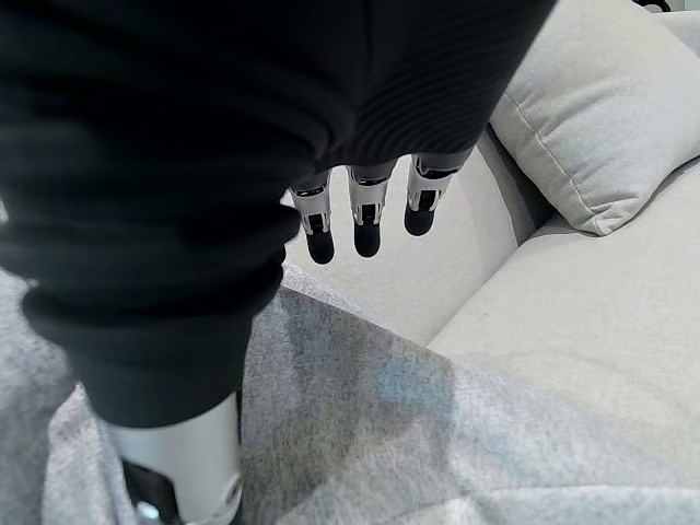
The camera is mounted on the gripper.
The scene depth at the surface at (485, 287) is 43.5 centimeters.
As the crow flies, the surface at (393, 499) to the surface at (534, 447) is 5.1 centimeters.
The z-distance from the camera to the surface at (363, 281) is 36.9 centimeters.
Between the surface at (268, 395) and the surface at (617, 205), the lens is nearest to the surface at (268, 395).
The distance from the camera to the surface at (543, 131) is 43.4 centimeters.
The camera is separated from the surface at (393, 499) by 11.0 centimeters.
The 3D distance between the surface at (543, 131) and the surface at (617, 205) comes to 12.5 centimeters.
